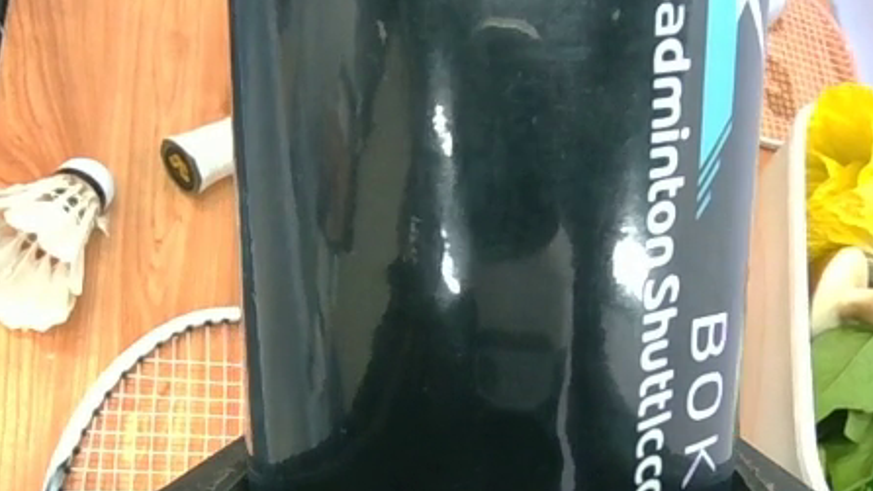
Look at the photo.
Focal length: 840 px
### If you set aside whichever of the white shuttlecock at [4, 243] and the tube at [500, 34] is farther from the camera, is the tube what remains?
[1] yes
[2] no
[1] yes

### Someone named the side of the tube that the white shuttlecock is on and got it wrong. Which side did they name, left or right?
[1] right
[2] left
[1] right

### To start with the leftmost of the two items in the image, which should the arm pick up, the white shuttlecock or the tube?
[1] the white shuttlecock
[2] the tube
[1] the white shuttlecock

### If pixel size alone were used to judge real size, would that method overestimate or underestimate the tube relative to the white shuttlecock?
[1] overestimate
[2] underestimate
[1] overestimate

